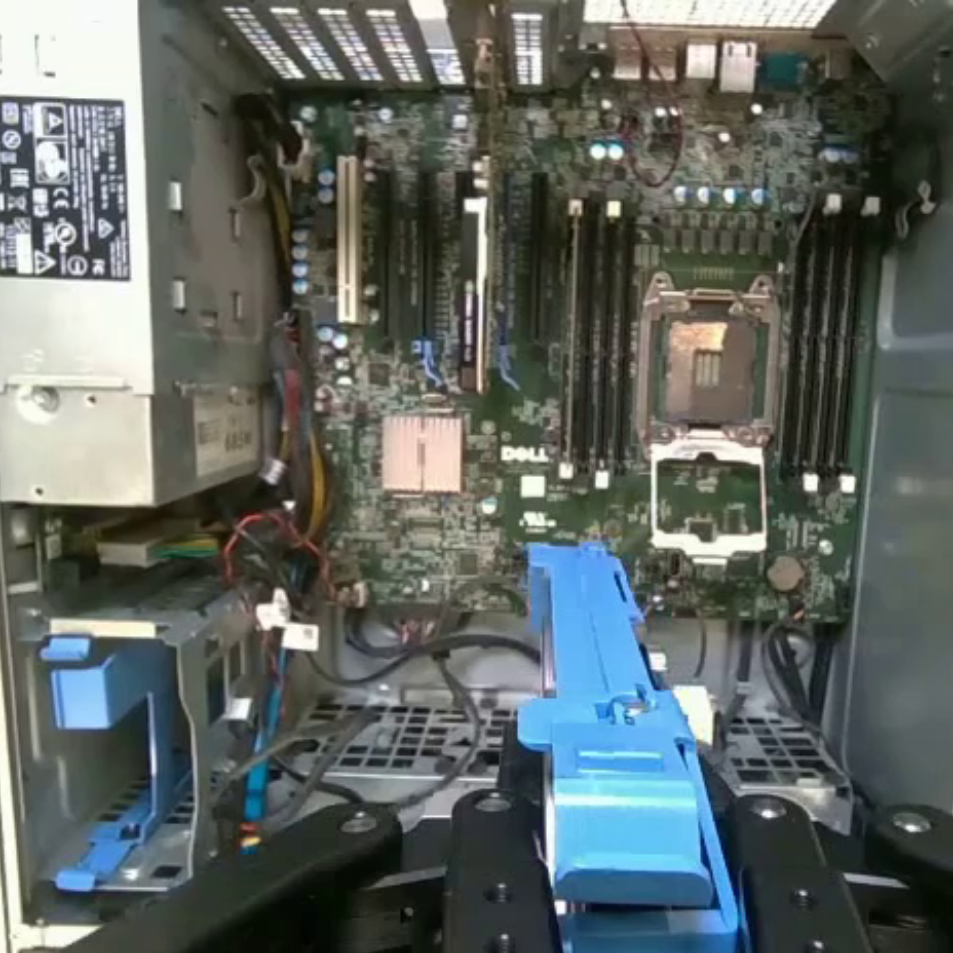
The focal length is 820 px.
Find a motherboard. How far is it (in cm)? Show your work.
Position in the image: (584, 298)
Opposite edges: (306, 321), (872, 339)
Size in pixels = √((872 - 306)² + (339 - 321)²) = 566 px
Actual size ≈ 31.8 cm
Distance = focal length × actual size / size in pixels = 820 × 31.8 / 566 = 46.1 cm
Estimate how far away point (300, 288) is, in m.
0.448
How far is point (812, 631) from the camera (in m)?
0.500
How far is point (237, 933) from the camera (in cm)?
8.8
